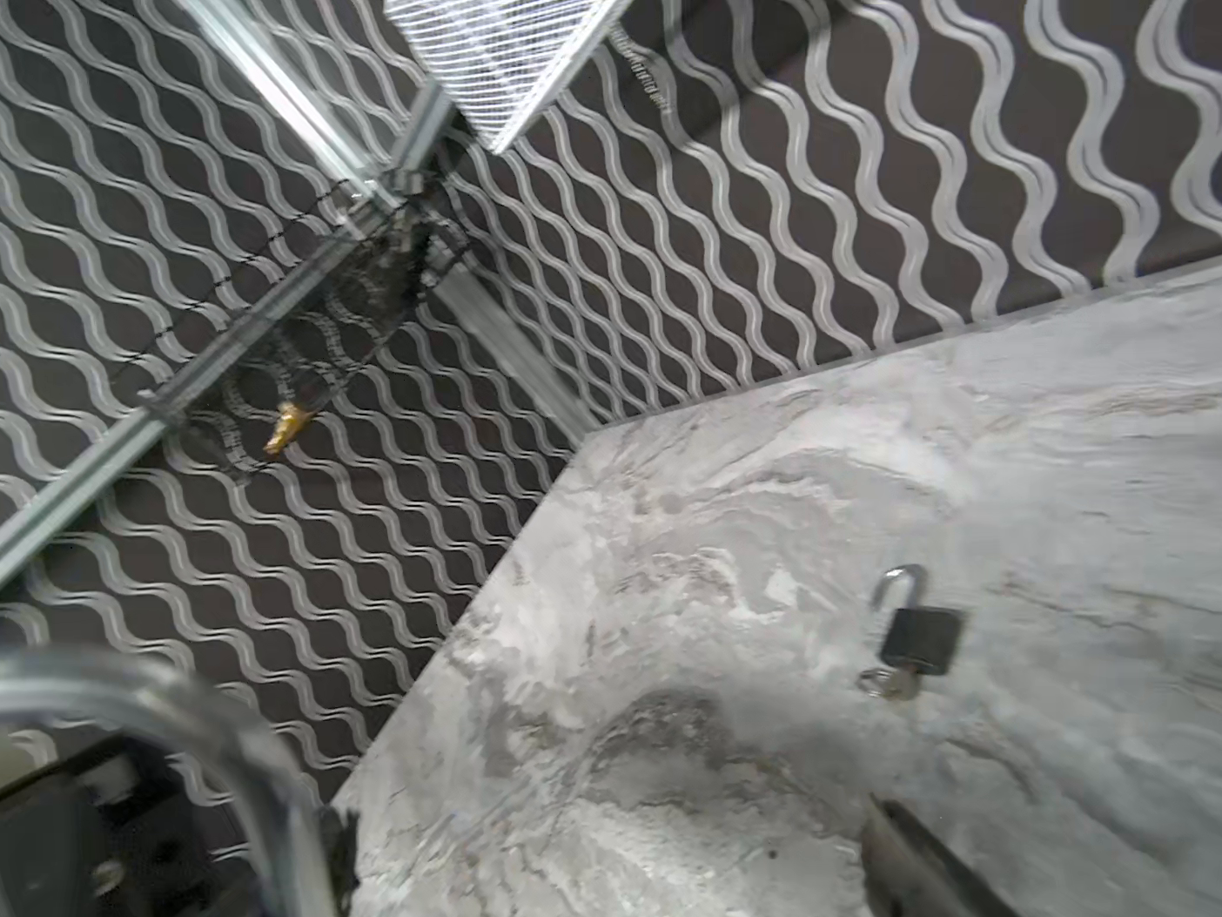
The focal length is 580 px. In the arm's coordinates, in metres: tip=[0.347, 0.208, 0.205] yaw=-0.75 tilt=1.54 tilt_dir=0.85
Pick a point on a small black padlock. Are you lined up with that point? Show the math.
Small black padlock: pixel (924, 637)
Where the gripper would land if lowered straight down: below the image
Offset right in the image ≈ 0.057 m
Offset up in the image ≈ 0.163 m
Image right, in the arm's axes = (cos(yaw), sin(yaw)) = (cos(-0.75), sin(-0.75)) = (0.732, -0.682)
Image up, in the arm's axes = (-sin(yaw), cos(yaw)) = (0.682, 0.732)
Move = offset right × image right + offset up × image up = 0.057 × (0.732, -0.682) + 0.163 × (0.682, 0.732) = (0.153, 0.080) m
Goal = tip + move = (0.347, 0.208) + (0.153, 0.080) = (0.500, 0.288) m
Length of the move = √(0.153² + 0.080²) = 0.173 m
Lined up (within 0.02 m)? 0.173 ≥ 0.02, so no
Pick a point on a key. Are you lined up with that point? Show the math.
Key: pixel (893, 684)
Where the gripper would land if lowered straight down: below the image
Offset right in the image ≈ 0.034 m
Offset up in the image ≈ 0.154 m
Image right, in the arm's axes = (cos(yaw), sin(yaw)) = (cos(-0.75), sin(-0.75)) = (0.732, -0.682)
Image up, in the arm's axes = (-sin(yaw), cos(yaw)) = (0.682, 0.732)
Move = offset right × image right + offset up × image up = 0.034 × (0.732, -0.682) + 0.154 × (0.682, 0.732) = (0.130, 0.090) m
Goal = tip + move = (0.347, 0.208) + (0.130, 0.090) = (0.477, 0.298) m
Length of the move = √(0.130² + 0.090²) = 0.158 m
Lined up (within 0.02 m)? 0.158 ≥ 0.02, so no
